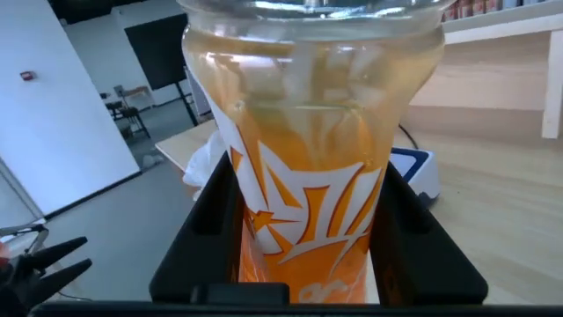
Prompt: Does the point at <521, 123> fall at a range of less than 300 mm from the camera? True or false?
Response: False.

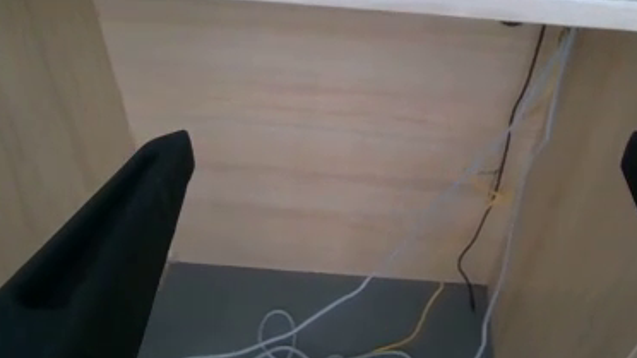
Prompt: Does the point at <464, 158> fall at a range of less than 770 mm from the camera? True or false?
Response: False.

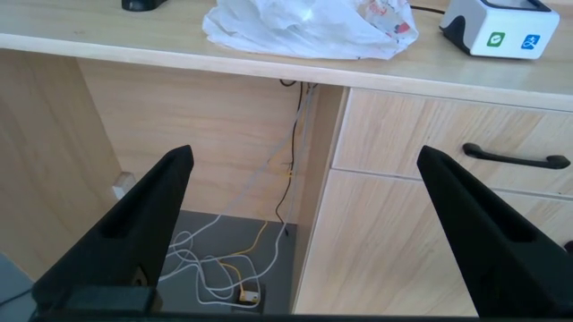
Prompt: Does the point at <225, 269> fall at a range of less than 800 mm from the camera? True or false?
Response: False.

